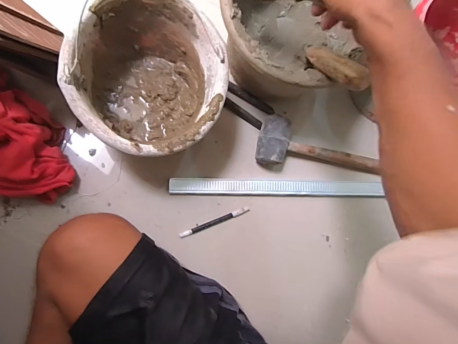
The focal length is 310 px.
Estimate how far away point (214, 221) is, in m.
0.601
